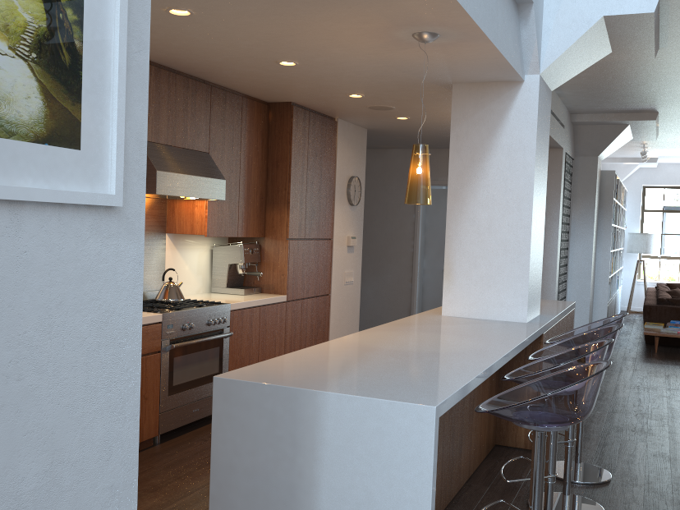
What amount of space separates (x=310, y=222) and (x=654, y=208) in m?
10.6

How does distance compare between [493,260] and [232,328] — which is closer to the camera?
[493,260]

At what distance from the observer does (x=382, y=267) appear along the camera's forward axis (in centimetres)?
954

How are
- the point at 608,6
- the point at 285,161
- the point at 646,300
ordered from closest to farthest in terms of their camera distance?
1. the point at 608,6
2. the point at 285,161
3. the point at 646,300

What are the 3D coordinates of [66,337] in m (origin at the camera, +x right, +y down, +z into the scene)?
(-0.45, 0.14, 1.22)

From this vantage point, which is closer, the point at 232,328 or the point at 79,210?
the point at 79,210

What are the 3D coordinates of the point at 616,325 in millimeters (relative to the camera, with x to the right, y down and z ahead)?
(1476, 377, 3851)

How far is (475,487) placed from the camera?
415 centimetres

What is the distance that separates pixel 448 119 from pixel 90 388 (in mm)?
5871

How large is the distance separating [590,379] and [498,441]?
8.70 feet

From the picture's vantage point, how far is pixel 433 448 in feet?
8.17

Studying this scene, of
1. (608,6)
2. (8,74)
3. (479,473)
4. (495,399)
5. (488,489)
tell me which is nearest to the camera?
(8,74)

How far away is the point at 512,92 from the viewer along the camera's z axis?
495cm

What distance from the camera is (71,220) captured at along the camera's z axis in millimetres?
1213

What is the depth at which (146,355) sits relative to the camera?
459cm

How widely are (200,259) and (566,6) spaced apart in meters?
3.39

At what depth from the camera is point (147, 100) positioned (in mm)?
1371

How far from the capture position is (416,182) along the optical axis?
3858 mm

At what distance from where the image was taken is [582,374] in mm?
2796

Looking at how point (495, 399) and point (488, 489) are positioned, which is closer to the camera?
point (495, 399)

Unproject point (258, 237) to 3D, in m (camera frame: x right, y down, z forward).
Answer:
(-0.71, -0.15, 6.33)

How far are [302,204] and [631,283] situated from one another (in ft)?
33.9

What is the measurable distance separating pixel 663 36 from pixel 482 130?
5.53 feet
